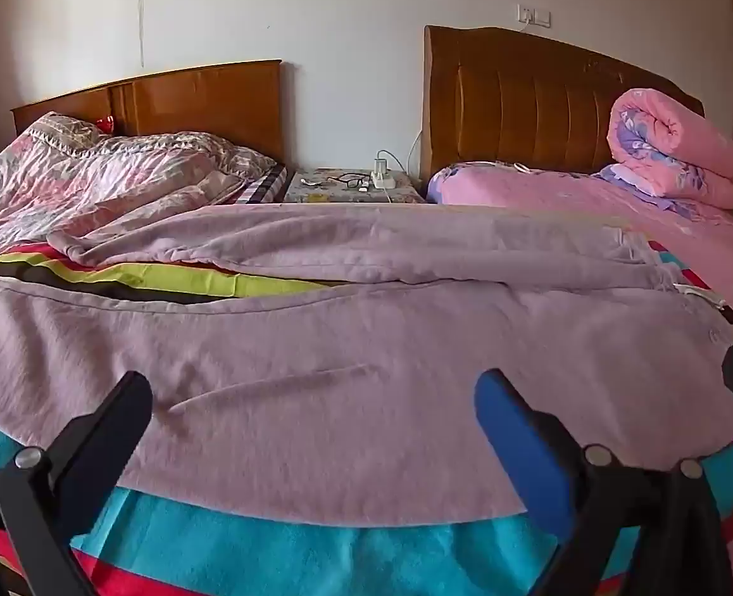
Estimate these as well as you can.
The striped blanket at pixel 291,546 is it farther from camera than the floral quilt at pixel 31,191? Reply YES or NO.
NO
